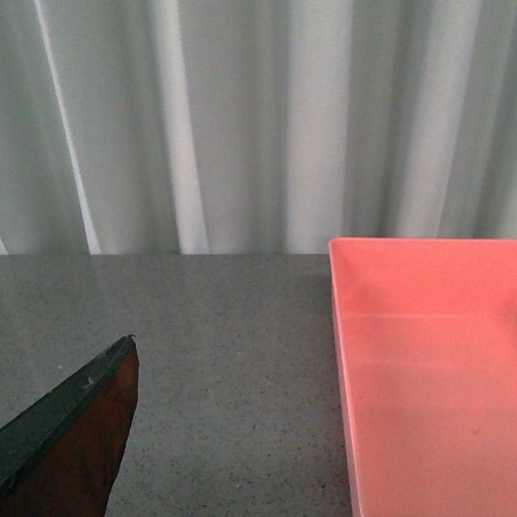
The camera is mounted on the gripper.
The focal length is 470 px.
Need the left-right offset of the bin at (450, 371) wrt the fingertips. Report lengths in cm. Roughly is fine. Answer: 17cm to the right, more or less.
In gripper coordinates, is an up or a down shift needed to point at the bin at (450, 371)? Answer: Move down.
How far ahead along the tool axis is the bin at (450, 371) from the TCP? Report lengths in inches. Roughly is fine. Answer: Roughly 11in ahead of the tips.
